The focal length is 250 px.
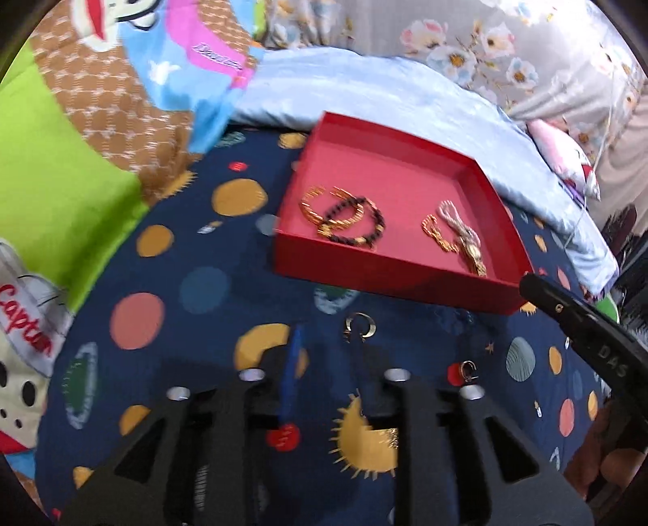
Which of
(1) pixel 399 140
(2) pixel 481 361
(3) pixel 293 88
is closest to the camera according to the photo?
(2) pixel 481 361

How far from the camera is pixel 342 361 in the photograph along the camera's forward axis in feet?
0.528

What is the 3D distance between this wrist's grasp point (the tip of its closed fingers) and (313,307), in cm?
5.0

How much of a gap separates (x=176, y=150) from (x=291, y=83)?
0.902ft

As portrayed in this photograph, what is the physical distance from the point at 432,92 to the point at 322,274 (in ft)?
2.755

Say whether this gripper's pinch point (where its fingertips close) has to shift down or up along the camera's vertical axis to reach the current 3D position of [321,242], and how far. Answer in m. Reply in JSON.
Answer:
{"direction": "up", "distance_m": 0.048}

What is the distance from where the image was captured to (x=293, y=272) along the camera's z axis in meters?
0.184

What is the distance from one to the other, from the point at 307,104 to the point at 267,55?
0.481 m

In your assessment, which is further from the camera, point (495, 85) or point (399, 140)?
point (495, 85)

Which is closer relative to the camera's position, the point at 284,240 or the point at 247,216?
the point at 284,240

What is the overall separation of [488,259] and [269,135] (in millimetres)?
340

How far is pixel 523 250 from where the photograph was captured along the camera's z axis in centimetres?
20.0

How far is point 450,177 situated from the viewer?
1.124ft

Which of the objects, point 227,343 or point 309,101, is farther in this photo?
point 309,101

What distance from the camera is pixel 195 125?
259 mm

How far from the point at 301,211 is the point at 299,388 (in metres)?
0.154

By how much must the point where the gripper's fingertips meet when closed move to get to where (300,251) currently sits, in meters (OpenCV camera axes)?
(-0.015, -0.042, 0.033)

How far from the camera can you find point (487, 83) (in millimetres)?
705

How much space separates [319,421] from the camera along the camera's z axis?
13.5 centimetres

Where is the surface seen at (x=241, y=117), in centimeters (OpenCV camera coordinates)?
(-12.2, -21.6, 30.9)

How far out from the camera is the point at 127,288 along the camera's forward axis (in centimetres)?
15.8

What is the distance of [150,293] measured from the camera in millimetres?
161

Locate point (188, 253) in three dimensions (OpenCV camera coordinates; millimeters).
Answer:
(-115, -8, 189)

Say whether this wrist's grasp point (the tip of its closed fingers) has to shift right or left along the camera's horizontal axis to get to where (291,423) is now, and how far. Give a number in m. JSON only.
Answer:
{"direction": "left", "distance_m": 0.020}

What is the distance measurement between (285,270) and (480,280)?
148 mm

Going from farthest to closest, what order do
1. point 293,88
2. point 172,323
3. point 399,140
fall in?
point 293,88 > point 399,140 > point 172,323

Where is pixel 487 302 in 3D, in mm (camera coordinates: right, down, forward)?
(145, 36, 186)
